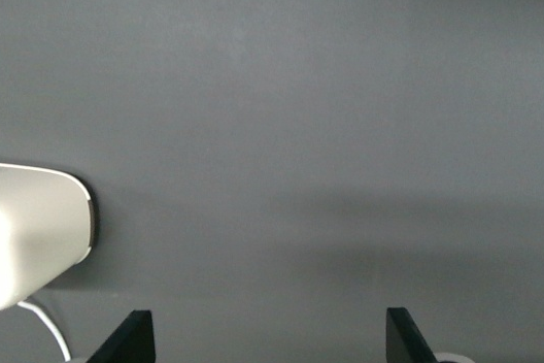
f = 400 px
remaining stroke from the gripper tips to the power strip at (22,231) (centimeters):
25.3
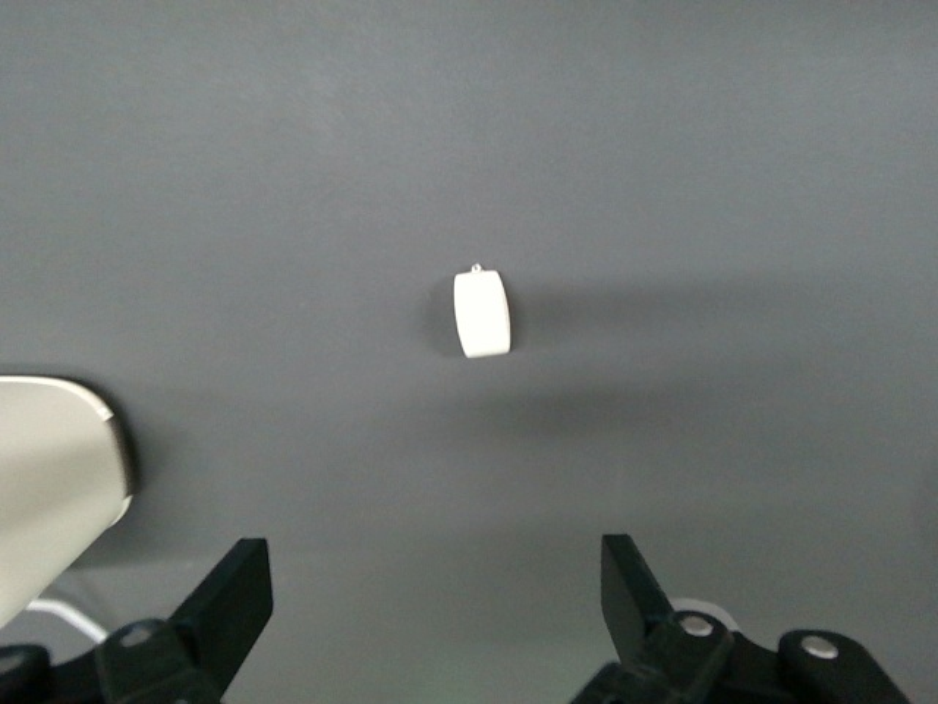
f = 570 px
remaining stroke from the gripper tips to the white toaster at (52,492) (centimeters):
20.5
